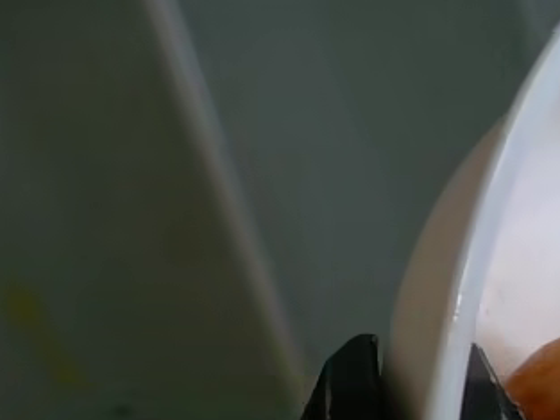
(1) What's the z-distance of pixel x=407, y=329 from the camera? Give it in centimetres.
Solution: about 7.9 centimeters
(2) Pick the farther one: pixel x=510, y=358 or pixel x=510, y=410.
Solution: pixel x=510, y=358
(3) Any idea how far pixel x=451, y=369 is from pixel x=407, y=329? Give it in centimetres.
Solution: about 1.3 centimeters
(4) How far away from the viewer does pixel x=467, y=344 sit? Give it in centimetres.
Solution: about 6.8 centimeters
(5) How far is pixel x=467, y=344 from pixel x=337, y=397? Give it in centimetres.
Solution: about 1.8 centimeters
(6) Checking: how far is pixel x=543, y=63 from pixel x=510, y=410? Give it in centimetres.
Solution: about 3.6 centimeters
